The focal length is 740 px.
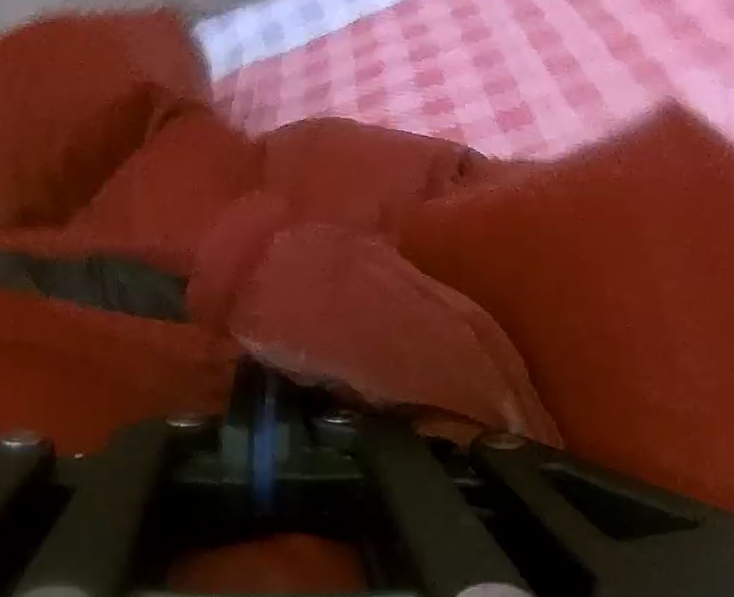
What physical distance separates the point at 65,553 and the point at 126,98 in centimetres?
19.8

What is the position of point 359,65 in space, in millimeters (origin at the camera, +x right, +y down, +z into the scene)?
(-2, -105, 330)

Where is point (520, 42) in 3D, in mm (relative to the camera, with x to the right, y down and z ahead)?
(65, -103, 292)

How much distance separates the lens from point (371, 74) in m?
0.321

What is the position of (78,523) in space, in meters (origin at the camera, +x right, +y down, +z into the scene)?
(-0.028, 0.023, 0.068)

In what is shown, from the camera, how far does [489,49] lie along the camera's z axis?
297mm

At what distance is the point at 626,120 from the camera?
0.750ft

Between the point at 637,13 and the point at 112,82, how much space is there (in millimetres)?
202

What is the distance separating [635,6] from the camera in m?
0.275

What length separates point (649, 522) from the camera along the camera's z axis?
0.248 ft

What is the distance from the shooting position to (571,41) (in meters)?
0.276

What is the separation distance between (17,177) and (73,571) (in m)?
0.189

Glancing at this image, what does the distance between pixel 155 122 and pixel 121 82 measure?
0.019 m

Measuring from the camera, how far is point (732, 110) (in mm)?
212

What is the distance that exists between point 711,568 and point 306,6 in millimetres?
374

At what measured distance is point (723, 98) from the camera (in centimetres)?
21.7

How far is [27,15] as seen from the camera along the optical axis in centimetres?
42.5
